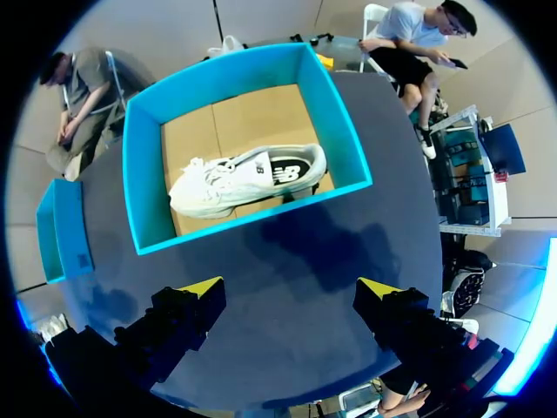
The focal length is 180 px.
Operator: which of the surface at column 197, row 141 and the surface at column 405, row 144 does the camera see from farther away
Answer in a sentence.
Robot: The farther one is the surface at column 405, row 144.
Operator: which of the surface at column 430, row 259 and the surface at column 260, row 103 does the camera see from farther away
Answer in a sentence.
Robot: The farther one is the surface at column 430, row 259.
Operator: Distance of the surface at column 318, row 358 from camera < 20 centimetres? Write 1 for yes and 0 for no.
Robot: 0
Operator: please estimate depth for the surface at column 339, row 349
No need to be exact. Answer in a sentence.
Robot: The depth is 38 centimetres.
